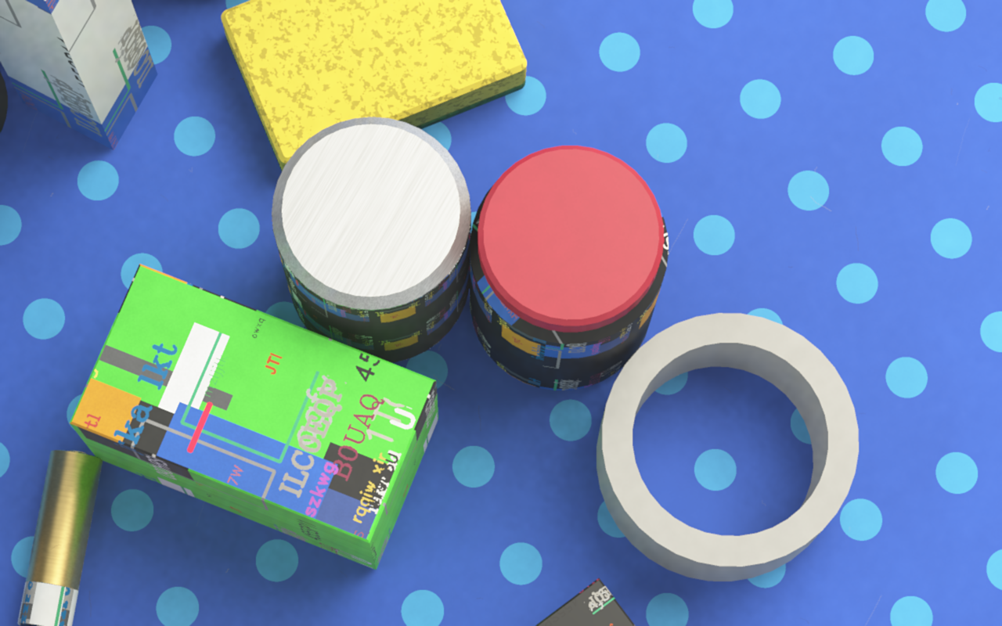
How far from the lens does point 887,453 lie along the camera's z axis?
1128 mm

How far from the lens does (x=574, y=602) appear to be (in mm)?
1070

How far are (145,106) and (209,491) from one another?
17.5 cm

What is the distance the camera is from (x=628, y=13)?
1.167m

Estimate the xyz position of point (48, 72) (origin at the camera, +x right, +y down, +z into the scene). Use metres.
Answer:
(-0.174, -0.092, 1.072)

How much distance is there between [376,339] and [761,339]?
0.491 ft

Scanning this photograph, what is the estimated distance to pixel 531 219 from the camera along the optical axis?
3.363 feet

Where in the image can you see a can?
[375, 236]

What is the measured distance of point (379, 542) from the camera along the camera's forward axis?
107.8cm

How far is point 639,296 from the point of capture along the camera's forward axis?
3.350 feet

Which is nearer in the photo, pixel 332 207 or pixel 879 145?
pixel 332 207

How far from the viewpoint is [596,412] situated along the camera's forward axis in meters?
1.130

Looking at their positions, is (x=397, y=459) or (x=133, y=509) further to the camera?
(x=133, y=509)

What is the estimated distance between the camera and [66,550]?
1.096 m

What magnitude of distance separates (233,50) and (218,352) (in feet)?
0.493

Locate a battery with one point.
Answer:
(60,539)

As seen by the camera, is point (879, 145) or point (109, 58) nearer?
point (109, 58)

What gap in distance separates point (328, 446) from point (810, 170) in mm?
247

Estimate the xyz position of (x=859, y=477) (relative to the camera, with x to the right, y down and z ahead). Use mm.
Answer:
(144, 66, 1126)
